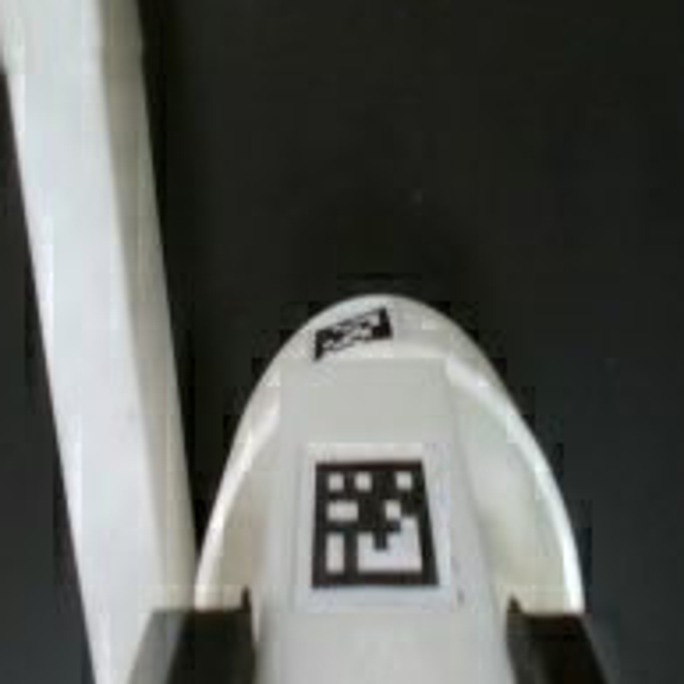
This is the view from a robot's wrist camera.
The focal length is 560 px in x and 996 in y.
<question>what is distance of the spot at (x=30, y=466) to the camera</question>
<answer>6.5 in</answer>
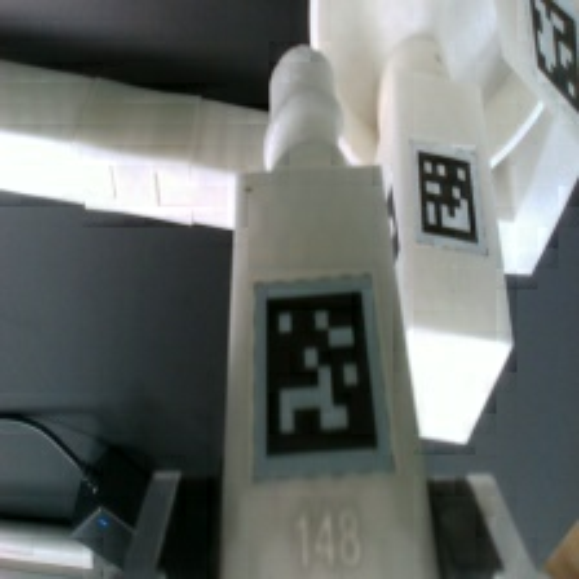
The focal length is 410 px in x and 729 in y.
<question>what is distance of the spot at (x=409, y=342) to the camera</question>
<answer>5.3 in</answer>
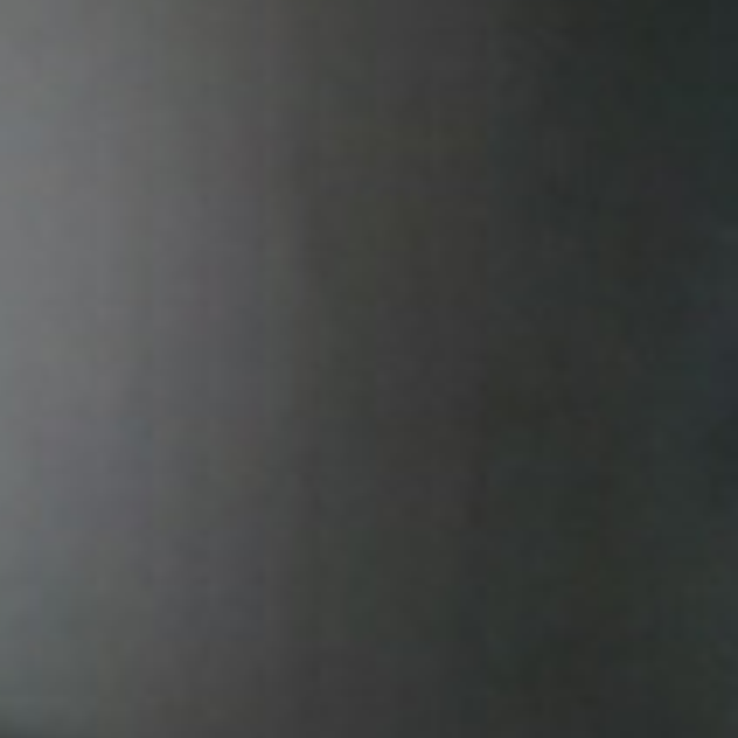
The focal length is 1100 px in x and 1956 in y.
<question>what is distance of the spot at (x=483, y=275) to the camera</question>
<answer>5.9 in</answer>
